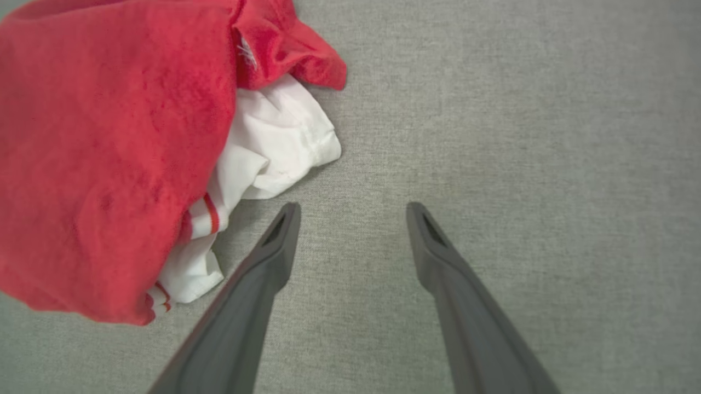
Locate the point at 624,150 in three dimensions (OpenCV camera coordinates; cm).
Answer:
(15.2, -2.4, 14.2)

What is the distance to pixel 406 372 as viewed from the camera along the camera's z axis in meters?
0.139

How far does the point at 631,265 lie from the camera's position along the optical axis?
0.132 metres

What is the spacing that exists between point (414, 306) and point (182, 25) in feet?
0.605

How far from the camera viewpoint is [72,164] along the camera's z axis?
10.7 centimetres

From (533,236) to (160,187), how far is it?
0.183 metres

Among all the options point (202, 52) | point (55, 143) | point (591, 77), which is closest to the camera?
point (55, 143)

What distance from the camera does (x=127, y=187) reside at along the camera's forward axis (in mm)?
114

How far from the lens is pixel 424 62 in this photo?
0.165 m

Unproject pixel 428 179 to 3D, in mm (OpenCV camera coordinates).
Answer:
(44, -8, 150)

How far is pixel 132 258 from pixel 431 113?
16.8cm

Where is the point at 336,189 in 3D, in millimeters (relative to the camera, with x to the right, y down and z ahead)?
(-8, -2, 156)

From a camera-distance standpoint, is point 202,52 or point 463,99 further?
point 463,99

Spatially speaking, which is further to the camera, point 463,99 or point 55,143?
point 463,99

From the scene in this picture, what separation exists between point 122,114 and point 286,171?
0.077 meters

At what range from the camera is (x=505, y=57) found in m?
0.160

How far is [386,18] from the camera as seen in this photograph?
0.177m

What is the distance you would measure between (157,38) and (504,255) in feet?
0.669

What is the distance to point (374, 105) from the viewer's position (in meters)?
0.163

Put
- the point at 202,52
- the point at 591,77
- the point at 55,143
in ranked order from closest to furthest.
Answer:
1. the point at 55,143
2. the point at 202,52
3. the point at 591,77

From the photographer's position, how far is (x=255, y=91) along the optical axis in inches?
6.23

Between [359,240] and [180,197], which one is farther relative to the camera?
[359,240]

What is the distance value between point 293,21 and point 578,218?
203 mm
